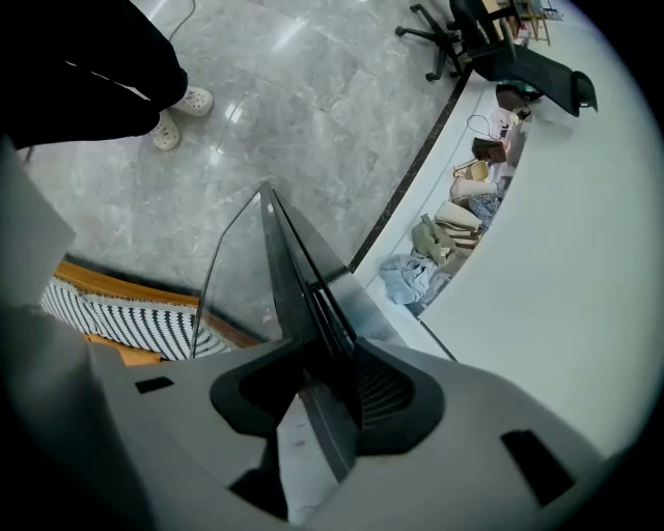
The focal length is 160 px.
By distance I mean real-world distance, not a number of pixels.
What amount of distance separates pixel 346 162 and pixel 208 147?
27.60 inches

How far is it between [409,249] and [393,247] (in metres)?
0.11

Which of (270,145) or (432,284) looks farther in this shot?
(432,284)

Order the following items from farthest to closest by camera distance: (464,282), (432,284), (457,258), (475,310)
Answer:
(432,284) > (457,258) > (464,282) > (475,310)

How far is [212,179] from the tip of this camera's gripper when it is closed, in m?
0.87

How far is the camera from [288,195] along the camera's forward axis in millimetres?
779

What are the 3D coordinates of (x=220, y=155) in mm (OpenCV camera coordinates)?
(-514, -504, 534)

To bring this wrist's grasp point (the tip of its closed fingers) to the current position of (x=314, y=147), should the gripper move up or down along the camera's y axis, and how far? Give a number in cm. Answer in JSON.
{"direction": "up", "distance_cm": 65.3}

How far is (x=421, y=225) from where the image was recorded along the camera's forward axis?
76.1cm

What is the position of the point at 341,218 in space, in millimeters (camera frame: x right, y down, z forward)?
(54, -307, 989)

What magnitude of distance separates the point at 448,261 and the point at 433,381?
3.456ft

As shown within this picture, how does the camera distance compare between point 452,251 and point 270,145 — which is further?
point 452,251

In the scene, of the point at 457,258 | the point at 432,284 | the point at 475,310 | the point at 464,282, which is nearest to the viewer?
the point at 475,310

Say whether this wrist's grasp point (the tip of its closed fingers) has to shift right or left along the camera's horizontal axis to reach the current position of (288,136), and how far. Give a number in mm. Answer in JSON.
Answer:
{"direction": "left", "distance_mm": 205}

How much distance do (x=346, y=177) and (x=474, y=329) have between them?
3.761 ft

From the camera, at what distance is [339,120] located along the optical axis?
63.9 cm

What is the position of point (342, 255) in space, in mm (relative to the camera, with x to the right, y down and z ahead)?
(71, -77, 1180)

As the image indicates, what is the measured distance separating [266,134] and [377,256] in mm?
963

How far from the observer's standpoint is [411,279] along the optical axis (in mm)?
935

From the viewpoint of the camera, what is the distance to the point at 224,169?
57.9 centimetres

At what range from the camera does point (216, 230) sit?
0.71 metres

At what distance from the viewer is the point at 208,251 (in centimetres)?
75.0

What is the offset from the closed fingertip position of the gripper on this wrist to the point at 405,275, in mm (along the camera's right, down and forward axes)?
(446, 6, 805)

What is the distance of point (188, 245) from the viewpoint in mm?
678

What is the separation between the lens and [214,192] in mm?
613

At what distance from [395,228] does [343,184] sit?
1.440ft
